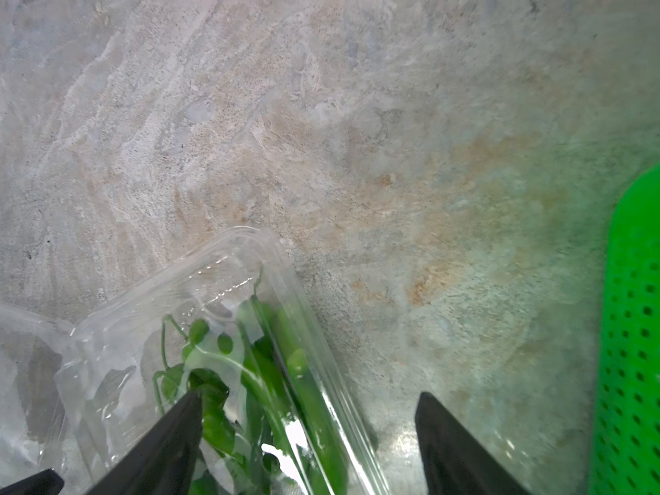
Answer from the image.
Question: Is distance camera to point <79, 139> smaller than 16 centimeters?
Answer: no

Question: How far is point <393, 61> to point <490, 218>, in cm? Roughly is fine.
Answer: 10 centimeters

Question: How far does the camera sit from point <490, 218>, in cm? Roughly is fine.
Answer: 16 centimeters

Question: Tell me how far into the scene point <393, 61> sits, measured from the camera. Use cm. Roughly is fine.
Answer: 16 centimeters

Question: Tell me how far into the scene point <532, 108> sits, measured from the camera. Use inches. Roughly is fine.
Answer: 6 inches

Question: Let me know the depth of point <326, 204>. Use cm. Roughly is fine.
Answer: 18 centimeters

